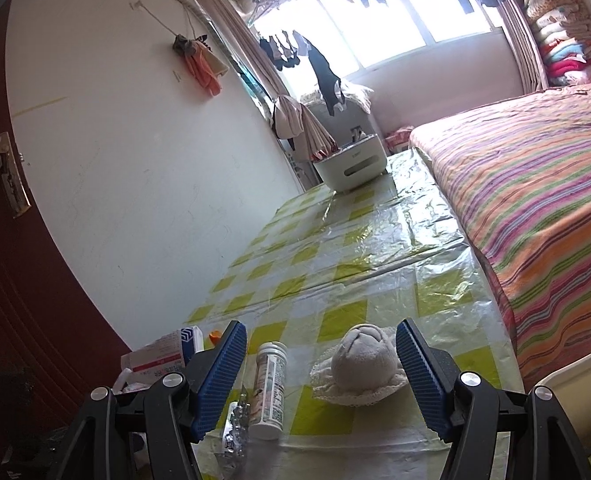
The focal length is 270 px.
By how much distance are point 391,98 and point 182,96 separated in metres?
2.057

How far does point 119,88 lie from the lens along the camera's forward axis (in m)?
0.764

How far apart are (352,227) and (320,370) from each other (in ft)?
1.189

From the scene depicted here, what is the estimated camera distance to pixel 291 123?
1.738 metres

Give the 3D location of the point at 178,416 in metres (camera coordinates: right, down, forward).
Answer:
(-0.035, 0.049, 0.061)

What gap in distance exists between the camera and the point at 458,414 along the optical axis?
5.5cm

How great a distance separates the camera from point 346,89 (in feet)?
6.328

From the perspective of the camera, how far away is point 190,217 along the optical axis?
3.092ft

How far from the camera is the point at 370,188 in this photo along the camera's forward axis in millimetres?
714

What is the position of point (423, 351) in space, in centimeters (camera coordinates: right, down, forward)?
(4.5, 4.0, 8.4)

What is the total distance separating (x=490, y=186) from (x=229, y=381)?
48.2 centimetres

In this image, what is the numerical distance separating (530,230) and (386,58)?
2.729 metres

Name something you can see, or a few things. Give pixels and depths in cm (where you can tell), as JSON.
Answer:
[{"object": "tube", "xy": [270, 389], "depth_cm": 21.9}, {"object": "hat", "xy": [363, 371], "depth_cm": 17.8}, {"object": "striped bed", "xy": [562, 216]}, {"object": "dark red door", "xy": [13, 305]}, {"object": "foil pack", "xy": [232, 442], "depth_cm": 18.7}]

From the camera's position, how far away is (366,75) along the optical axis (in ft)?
7.501

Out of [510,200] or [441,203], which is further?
[441,203]

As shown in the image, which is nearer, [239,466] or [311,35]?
[239,466]

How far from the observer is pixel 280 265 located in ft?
1.823

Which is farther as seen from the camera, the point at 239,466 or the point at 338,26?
the point at 338,26
